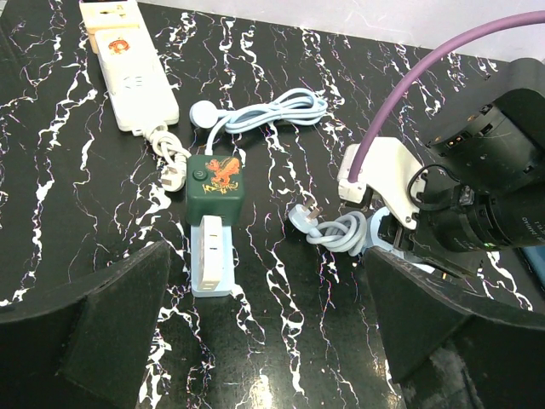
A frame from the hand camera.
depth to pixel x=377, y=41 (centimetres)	71.4
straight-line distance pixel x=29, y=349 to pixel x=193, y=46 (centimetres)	59.1
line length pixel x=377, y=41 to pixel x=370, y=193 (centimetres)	57.7
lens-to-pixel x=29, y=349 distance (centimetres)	6.1
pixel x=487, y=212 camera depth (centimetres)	23.8
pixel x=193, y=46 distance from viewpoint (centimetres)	56.1
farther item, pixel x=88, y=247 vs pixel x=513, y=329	pixel x=88, y=247
